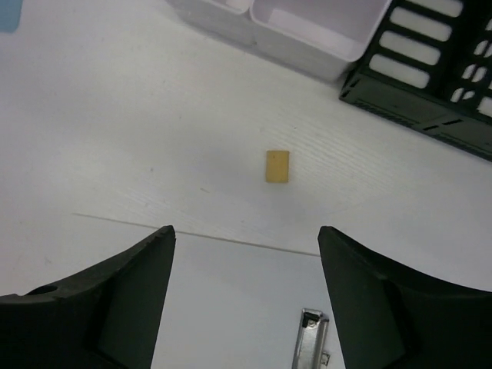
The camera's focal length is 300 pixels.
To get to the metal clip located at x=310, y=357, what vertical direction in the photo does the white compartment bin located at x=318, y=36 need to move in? down
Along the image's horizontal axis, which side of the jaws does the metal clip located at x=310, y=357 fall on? right
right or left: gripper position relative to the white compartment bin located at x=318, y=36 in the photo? left
